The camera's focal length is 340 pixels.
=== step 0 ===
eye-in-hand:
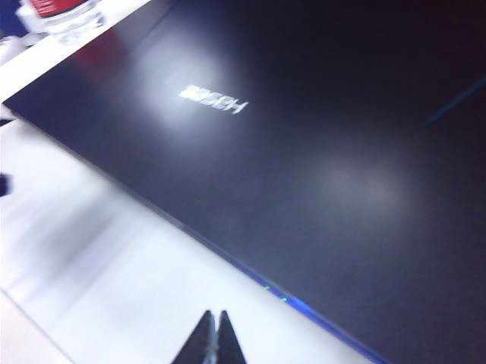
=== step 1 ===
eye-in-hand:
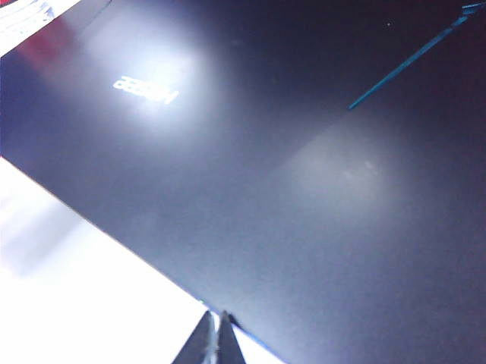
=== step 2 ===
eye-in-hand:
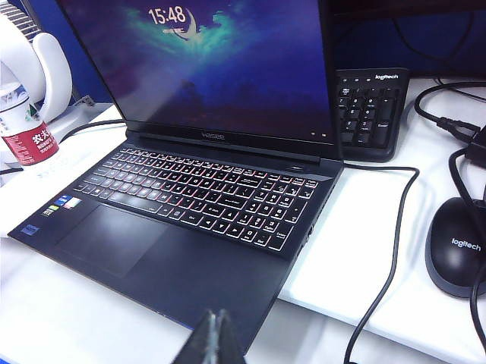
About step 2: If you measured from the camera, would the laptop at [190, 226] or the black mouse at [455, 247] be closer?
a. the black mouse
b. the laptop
a
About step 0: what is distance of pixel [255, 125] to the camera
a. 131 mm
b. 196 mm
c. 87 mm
b
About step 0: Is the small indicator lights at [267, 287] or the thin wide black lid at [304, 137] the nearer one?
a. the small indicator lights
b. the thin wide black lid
a
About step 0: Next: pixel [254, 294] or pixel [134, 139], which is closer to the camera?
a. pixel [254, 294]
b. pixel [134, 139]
a
